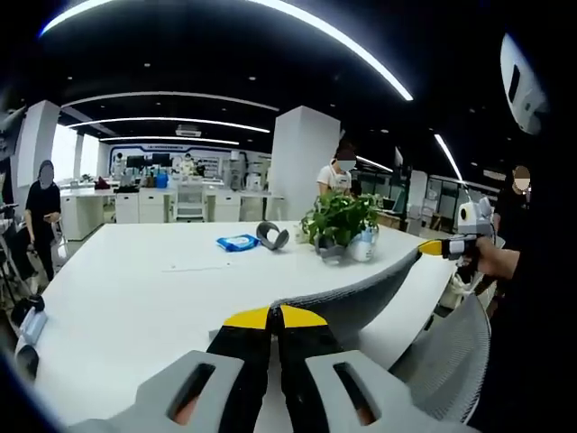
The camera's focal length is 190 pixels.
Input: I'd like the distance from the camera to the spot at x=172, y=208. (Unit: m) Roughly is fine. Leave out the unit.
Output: 2.6
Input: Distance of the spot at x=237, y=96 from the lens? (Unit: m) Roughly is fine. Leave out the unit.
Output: 3.3
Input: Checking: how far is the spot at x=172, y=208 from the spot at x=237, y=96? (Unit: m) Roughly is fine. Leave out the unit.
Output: 2.7
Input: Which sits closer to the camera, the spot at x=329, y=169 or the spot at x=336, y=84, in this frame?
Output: spot at x=329, y=169
